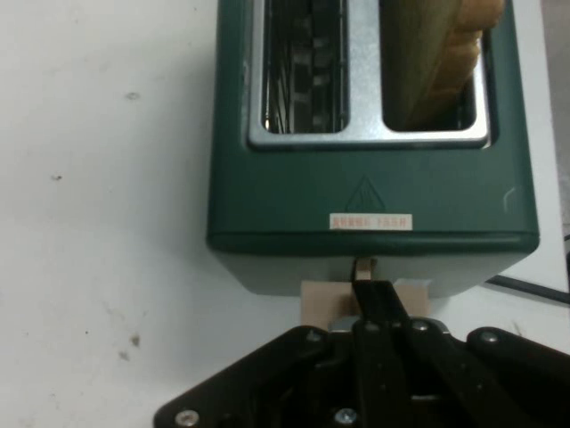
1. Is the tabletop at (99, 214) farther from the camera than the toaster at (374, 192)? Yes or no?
Yes.
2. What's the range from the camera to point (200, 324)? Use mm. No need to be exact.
Point (200, 324) sits about 374 millimeters away.
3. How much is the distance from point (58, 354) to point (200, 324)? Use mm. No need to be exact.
Straight line: 101 millimeters.
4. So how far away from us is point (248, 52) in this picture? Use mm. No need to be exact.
Its depth is about 231 millimeters.
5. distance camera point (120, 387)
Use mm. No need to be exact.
Approximately 368 millimeters.
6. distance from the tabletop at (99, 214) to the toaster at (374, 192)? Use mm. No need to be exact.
~257 millimeters
